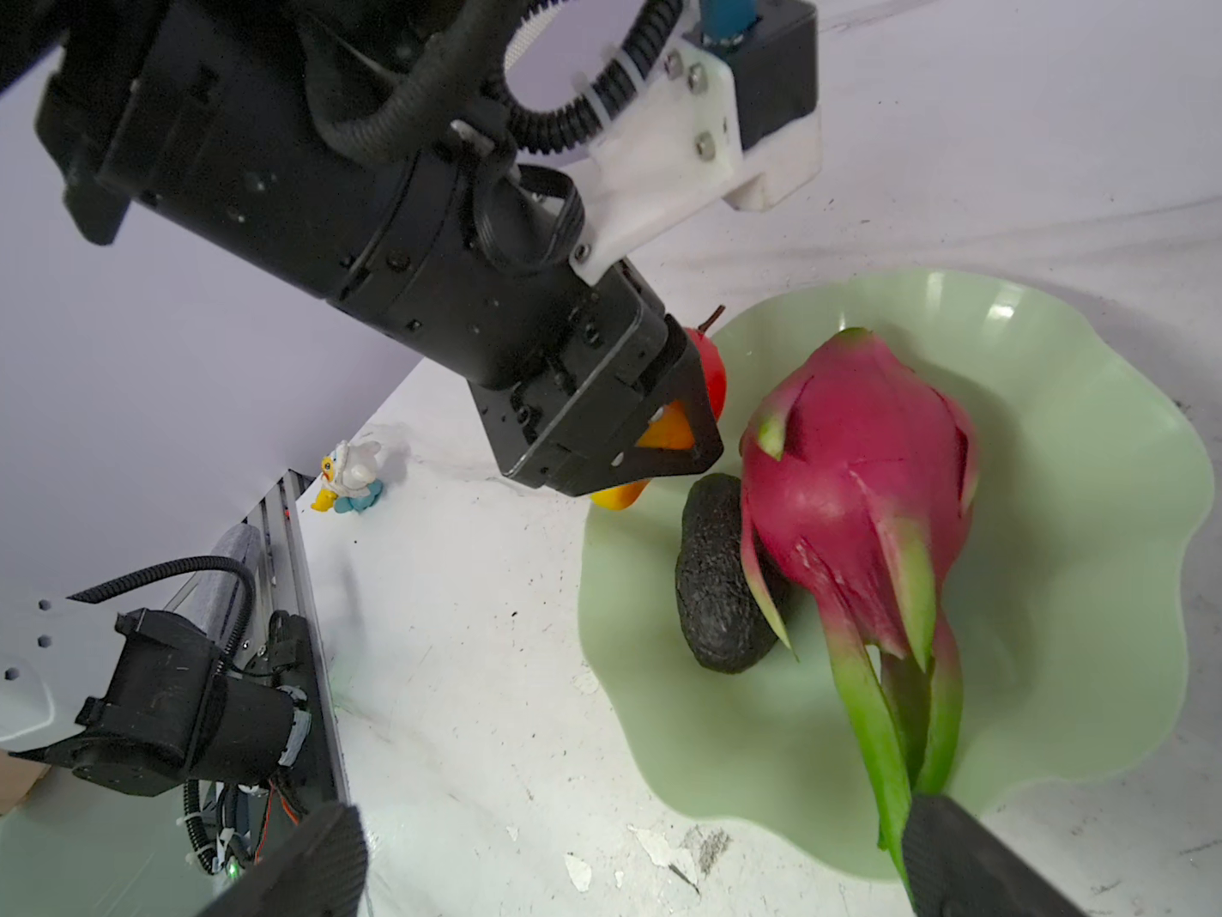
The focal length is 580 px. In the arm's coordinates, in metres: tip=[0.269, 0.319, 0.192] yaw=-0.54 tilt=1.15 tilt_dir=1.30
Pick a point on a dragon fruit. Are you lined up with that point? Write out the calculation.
Dragon fruit: at (856, 445)
Going straight down, the gripper lands at: (854, 883)
Error right in the image ≈ 0.047 m
Error up in the image ≈ 0.113 m
Image right, in the arm's axes = (cos(yaw), sin(yaw)) = (cos(-0.54), sin(-0.54)) = (0.858, -0.514)
Image up, in the arm's axes = (-sin(yaw), cos(yaw)) = (0.514, 0.858)
Move = error right * image right + error up * image up = 0.047 * (0.858, -0.514) + 0.113 * (0.514, 0.858) = (0.098, 0.073) m
Goal = tip + move = (0.269, 0.319) + (0.098, 0.073) = (0.367, 0.392) m
Length of the move = sqrt(0.098^2 + 0.073^2) = 0.122 m
Lined up (within 0.02 m)? 0.122 >= 0.02, so no
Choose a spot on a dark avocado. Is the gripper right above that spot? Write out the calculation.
Dark avocado: at (731, 638)
Going straight down, the gripper lands at: (854, 883)
Error right in the image ≈ -0.022 m
Error up in the image ≈ 0.079 m
Image right, in the arm's axes = (cos(yaw), sin(yaw)) = (cos(-0.54), sin(-0.54)) = (0.858, -0.514)
Image up, in the arm's axes = (-sin(yaw), cos(yaw)) = (0.514, 0.858)
Move = error right * image right + error up * image up = -0.022 * (0.858, -0.514) + 0.079 * (0.514, 0.858) = (0.022, 0.079) m
Goal = tip + move = (0.269, 0.319) + (0.022, 0.079) = (0.291, 0.398) m
Length of the move = sqrt(0.022^2 + 0.079^2) = 0.082 m
Lined up (within 0.02 m)? 0.082 >= 0.02, so no
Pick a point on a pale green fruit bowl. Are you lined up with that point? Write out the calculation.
Pale green fruit bowl: at (1097, 481)
Going straight down, the gripper lands at: (854, 883)
Error right in the image ≈ 0.113 m
Error up in the image ≈ 0.101 m
Image right, in the arm's axes = (cos(yaw), sin(yaw)) = (cos(-0.54), sin(-0.54)) = (0.858, -0.514)
Image up, in the arm's axes = (-sin(yaw), cos(yaw)) = (0.514, 0.858)
Move = error right * image right + error up * image up = 0.113 * (0.858, -0.514) + 0.101 * (0.514, 0.858) = (0.149, 0.029) m
Goal = tip + move = (0.269, 0.319) + (0.149, 0.029) = (0.418, 0.348) m
Length of the move = sqrt(0.149^2 + 0.029^2) = 0.152 m
Lined up (within 0.02 m)? 0.152 >= 0.02, so no
